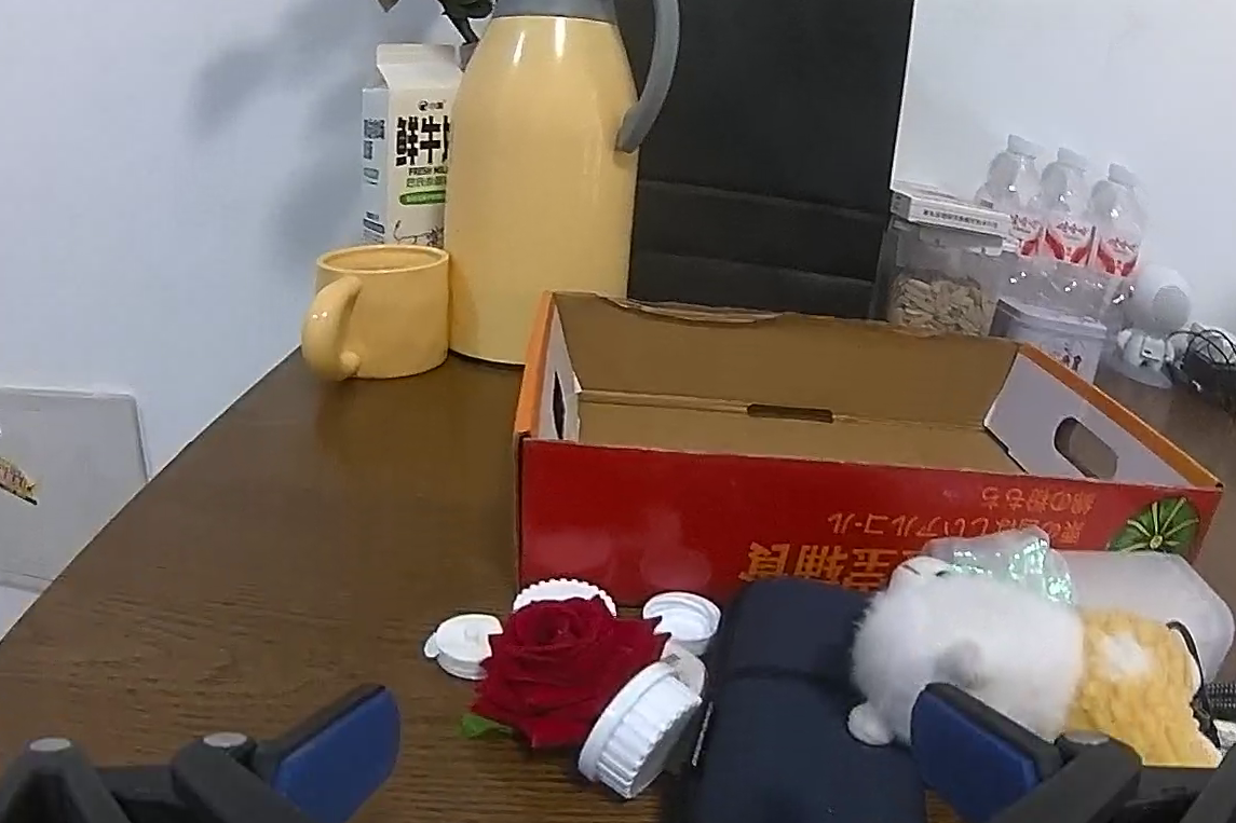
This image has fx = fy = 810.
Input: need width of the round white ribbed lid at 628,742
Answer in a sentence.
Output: From the image, the width of the round white ribbed lid at 628,742 is estimated at 2.2 cm.
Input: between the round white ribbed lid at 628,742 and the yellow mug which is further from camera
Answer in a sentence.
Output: Looking at the round white ribbed lid at 628,742 and the yellow mug, the one further back is the yellow mug.
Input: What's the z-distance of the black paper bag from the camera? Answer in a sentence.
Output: The range from the camera to the black paper bag is 64.2 cm.
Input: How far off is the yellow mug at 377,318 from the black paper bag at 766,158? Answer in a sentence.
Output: Measured point to point, the black paper bag at 766,158 and the yellow mug at 377,318 are 35.5 cm apart.
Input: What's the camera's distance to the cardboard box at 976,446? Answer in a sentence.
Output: The cardboard box at 976,446 lies at roughly 51.9 cm from the camera.
